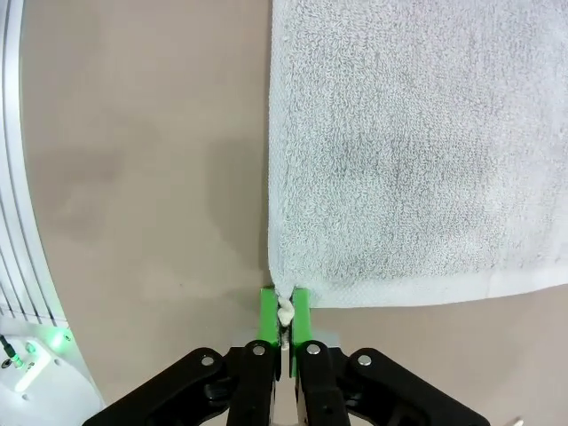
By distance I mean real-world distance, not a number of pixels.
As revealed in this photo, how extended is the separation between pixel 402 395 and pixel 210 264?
10.1cm

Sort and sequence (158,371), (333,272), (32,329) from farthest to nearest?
1. (32,329)
2. (158,371)
3. (333,272)

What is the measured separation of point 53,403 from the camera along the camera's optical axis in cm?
28.1

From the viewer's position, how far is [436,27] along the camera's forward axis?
109 millimetres

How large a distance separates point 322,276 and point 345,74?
9.0 cm

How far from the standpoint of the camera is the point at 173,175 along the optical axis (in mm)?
131

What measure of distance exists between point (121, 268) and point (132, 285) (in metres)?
0.01

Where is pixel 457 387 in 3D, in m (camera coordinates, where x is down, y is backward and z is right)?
(0.121, -0.187, 0.125)

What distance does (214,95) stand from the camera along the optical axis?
120 millimetres

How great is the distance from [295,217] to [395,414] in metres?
0.09

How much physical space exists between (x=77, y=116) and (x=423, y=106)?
0.15 metres

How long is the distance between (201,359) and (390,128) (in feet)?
0.37

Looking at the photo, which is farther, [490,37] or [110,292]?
[110,292]

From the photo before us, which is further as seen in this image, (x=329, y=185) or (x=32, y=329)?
(x=32, y=329)

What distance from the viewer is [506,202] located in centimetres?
13.7

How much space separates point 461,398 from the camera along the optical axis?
0.19 m

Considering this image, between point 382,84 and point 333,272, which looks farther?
point 333,272

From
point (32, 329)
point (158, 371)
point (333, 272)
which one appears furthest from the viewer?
point (32, 329)

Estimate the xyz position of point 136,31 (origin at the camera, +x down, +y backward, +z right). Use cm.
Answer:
(-7.9, -10.8, -6.2)

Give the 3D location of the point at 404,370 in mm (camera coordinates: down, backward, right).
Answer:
(45, -85, 36)

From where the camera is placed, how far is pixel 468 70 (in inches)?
4.55

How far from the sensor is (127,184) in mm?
131

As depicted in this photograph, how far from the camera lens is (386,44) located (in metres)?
0.11
